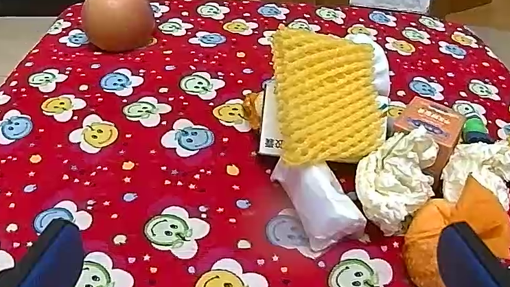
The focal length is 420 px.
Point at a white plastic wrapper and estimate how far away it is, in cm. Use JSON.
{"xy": [327, 213], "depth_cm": 23.2}
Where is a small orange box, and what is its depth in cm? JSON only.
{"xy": [438, 120], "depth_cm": 28.0}
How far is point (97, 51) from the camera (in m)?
0.408
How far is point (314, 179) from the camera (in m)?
0.245
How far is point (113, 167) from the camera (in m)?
0.279
